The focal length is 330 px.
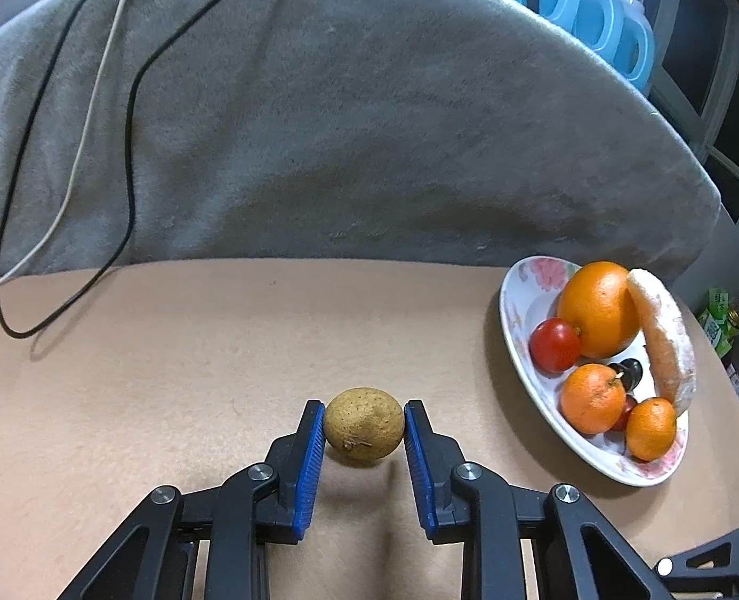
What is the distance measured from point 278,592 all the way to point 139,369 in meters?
0.12

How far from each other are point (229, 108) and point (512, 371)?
0.685 ft

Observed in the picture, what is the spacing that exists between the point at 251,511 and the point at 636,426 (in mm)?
182

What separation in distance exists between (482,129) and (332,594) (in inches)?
9.17

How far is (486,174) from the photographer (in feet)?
0.61

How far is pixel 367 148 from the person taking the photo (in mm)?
162

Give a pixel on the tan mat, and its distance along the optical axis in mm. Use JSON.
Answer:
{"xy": [158, 376], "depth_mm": 128}

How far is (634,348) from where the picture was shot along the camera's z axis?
7.85 inches

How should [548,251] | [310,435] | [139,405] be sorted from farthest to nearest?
[548,251], [139,405], [310,435]

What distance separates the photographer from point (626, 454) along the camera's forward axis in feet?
0.43

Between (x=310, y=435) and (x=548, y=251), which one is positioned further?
(x=548, y=251)

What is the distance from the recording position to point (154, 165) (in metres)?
0.14

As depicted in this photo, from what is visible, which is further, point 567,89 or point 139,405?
point 567,89

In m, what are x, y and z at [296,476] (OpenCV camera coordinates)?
(-0.019, 0.045, 0.074)

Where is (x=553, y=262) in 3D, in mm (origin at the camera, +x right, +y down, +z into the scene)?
(141, -31, 223)

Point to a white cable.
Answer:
(88, 118)

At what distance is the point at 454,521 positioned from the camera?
6.2 cm

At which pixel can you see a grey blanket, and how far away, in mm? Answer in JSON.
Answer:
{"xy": [371, 131], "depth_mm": 155}

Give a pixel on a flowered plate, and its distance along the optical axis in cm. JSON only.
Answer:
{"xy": [513, 313], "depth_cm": 17.6}

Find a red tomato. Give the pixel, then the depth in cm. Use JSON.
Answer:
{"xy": [555, 345], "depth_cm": 16.6}

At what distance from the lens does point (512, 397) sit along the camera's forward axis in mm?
165

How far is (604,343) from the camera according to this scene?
166 millimetres
